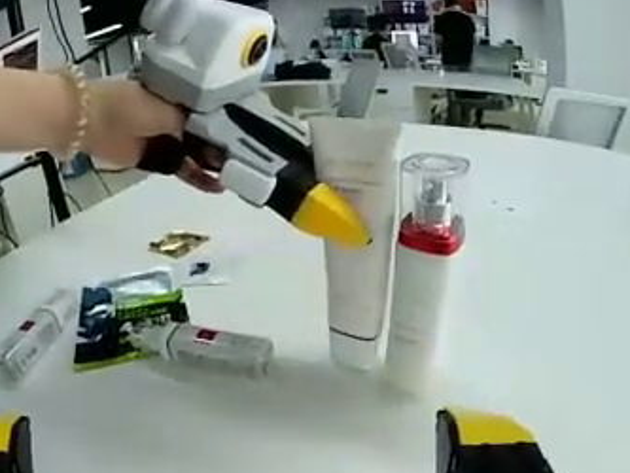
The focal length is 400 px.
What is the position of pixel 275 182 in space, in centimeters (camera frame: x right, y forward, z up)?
(-2.4, 24.0, 3.3)

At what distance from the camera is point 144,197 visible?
700mm

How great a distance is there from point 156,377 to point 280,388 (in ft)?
0.348

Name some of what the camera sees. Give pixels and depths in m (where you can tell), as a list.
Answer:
- clear pump bottle (424,275)
- white tube (352,258): 0.267 m
- dark sachet (120,316): 0.366 m
- gold sachet (178,246): 0.512 m
- white table (617,337)

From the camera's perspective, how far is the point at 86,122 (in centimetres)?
22.6

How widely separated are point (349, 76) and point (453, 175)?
223.8 cm

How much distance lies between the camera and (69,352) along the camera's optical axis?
0.321 meters

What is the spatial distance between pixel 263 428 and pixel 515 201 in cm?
52.7

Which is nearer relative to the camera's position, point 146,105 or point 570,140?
point 146,105

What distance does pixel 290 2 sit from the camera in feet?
18.430

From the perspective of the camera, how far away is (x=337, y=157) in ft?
0.809

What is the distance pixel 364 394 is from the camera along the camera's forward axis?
284mm

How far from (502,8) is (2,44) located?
6.785 meters

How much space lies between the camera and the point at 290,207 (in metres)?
0.246

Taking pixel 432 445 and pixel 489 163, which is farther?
pixel 489 163

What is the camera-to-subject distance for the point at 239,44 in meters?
0.217

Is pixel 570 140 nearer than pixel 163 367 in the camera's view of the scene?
No

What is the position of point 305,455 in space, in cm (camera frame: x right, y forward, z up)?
(-0.1, 23.7, -14.4)
